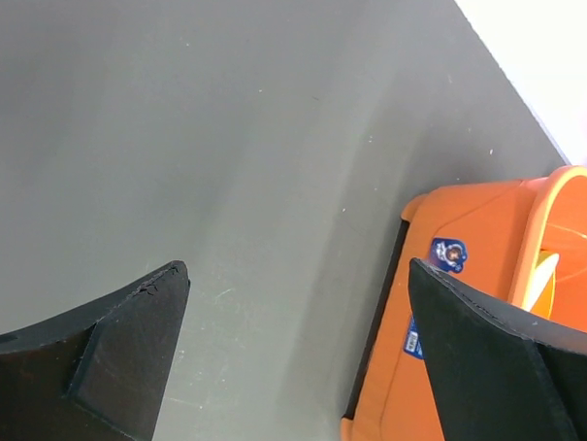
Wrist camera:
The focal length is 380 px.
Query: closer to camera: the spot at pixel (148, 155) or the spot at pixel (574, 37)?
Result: Looks like the spot at pixel (148, 155).
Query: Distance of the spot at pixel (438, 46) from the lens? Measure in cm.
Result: 47.5 cm.
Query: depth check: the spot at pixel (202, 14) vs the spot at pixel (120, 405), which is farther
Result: That's the spot at pixel (202, 14).
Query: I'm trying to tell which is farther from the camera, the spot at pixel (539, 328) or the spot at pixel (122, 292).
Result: The spot at pixel (122, 292) lies farther out.
